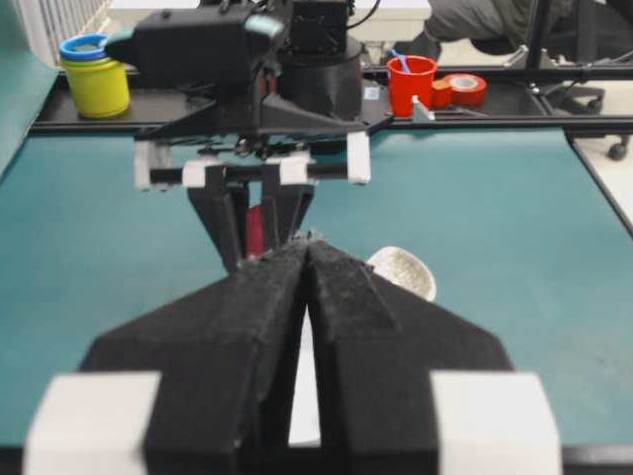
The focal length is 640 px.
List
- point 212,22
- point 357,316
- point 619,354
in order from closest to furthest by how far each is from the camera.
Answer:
point 357,316
point 212,22
point 619,354

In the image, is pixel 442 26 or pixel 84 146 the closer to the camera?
pixel 84 146

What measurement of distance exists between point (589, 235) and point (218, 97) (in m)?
0.398

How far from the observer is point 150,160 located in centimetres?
37.9

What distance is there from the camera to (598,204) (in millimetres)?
635

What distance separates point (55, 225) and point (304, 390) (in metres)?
0.321

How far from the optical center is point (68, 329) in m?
0.496

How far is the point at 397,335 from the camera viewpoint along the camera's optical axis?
0.217ft

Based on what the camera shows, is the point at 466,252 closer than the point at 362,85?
Yes

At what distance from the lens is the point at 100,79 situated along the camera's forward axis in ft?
2.503

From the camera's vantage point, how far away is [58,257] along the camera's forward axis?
565mm

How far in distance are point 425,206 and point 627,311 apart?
0.204 metres

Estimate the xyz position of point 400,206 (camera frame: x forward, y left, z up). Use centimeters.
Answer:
(63.0, -8.3, 3.1)

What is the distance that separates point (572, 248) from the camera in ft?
1.901

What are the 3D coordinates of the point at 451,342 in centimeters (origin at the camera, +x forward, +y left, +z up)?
(6.6, -1.4, -1.1)

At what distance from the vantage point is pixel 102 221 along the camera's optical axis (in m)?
0.611

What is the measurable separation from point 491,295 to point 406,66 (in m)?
0.399

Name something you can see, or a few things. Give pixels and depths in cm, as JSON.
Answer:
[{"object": "red cup", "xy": [411, 82], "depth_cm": 78.2}, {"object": "yellow cup", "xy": [97, 82], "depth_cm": 76.4}, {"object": "tape roll", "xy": [466, 90], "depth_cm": 82.2}]
